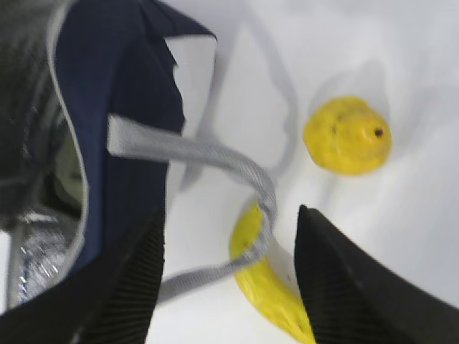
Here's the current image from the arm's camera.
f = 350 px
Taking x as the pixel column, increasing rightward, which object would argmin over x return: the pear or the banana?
The banana
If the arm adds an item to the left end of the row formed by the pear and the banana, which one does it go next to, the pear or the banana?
The banana
